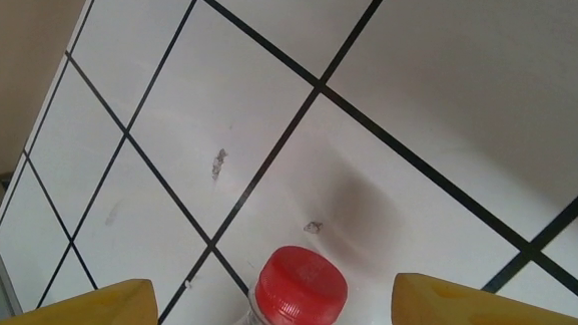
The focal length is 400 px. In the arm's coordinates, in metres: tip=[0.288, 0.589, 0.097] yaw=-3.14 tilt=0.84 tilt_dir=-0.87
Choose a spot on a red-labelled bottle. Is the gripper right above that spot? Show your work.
Red-labelled bottle: pixel (300, 292)
Where the gripper would land: (385, 259)
Gap right in the image ≈ -0.012 m
Gap up in the image ≈ -0.006 m
Image right, in the arm's axes = (cos(yaw), sin(yaw)) = (cos(-3.14), sin(-3.14)) = (-1.000, -0.002)
Image up, in the arm's axes = (-sin(yaw), cos(yaw)) = (0.002, -1.000)
Move = gap right · image right + gap up · image up = -0.012 · (-1.000, -0.002) + (-0.006) · (0.002, -1.000) = (0.012, 0.006) m
Target = tip + move = (0.288, 0.589) + (0.012, 0.006) = (0.300, 0.595) m
Length of the move = √(0.012² + 0.006²) = 0.013 m
Lined up (within 0.02 m)? 0.013 < 0.02, so yes
